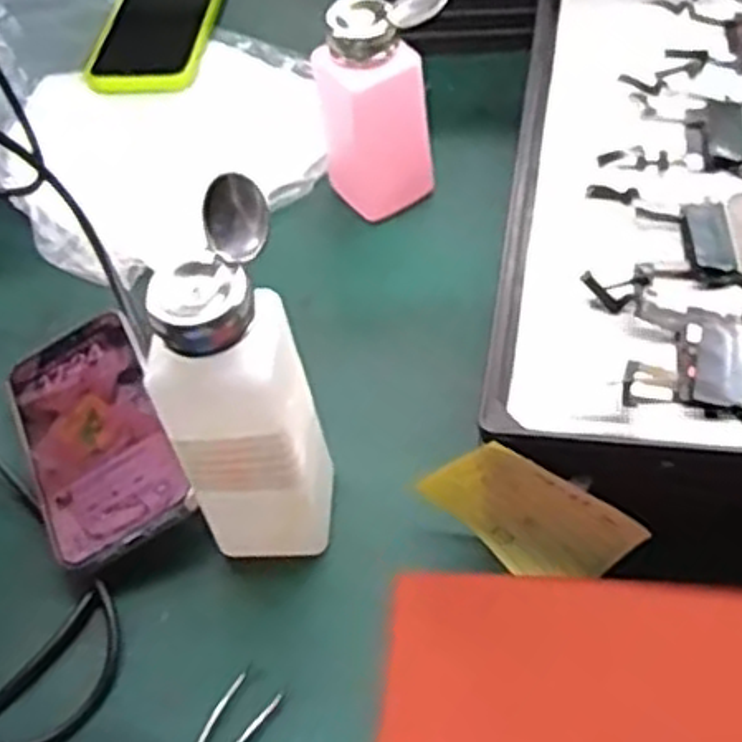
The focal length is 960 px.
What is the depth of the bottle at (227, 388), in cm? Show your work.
Edge pixels: (217, 177), (314, 557)
Physical span ≈ 17.2 cm
Span in the image = sqrt((314 - 217)^2 + (557 - 177)^2) = 392 px
Depth = focal length * physical span / span in the image = 960 * 17.2 / 392 = 42.1 cm
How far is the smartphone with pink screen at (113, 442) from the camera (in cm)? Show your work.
Edge pixels: (52, 341), (133, 547)
Physical span ≈ 11.8 cm
Span in the image = sqrt((133 - 52)^2 + (547 - 341)^2) = 221 px
Depth = focal length * physical span / span in the image = 960 * 11.8 / 221 = 51.3 cm
